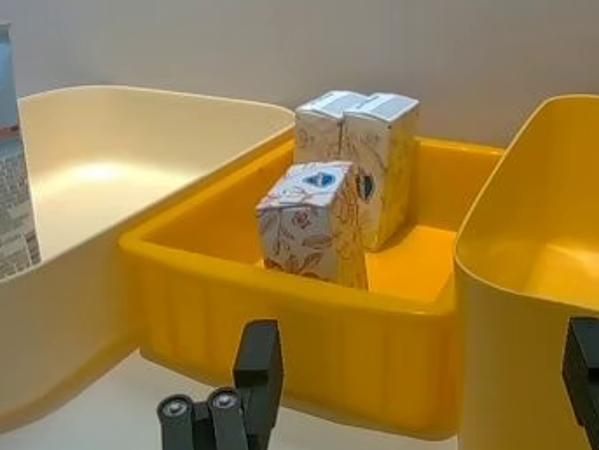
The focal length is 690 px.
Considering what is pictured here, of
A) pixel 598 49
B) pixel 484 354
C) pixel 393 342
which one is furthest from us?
pixel 598 49

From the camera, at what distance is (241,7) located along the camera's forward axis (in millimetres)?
563

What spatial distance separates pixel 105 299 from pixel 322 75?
0.269m

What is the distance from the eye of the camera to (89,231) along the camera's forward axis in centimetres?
55.1

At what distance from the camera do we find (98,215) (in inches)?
22.75

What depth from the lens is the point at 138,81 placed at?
2.104ft

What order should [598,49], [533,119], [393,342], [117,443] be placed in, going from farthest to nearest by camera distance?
[598,49] → [533,119] → [117,443] → [393,342]

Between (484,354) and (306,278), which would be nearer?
(484,354)

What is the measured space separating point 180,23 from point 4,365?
0.356 m

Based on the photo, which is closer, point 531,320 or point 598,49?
point 531,320

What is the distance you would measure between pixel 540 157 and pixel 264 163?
18.5 centimetres

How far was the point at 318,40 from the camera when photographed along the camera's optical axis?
0.542 meters

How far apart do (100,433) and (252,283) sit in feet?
0.341

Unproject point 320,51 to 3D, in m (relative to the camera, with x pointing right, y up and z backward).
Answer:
(0.017, 0.138, -0.545)

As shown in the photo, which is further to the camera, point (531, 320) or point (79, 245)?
point (79, 245)

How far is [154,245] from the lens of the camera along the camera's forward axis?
0.358 metres

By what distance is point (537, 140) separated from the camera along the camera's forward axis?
0.417 m

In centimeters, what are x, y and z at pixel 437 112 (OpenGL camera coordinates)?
(10.6, 8.7, -51.7)

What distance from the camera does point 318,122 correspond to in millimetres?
470

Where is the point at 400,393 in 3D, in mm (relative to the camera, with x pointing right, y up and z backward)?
(48, -79, -322)

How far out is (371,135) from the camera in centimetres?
45.7

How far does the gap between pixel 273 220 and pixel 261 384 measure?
169 millimetres

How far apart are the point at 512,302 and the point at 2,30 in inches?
11.33
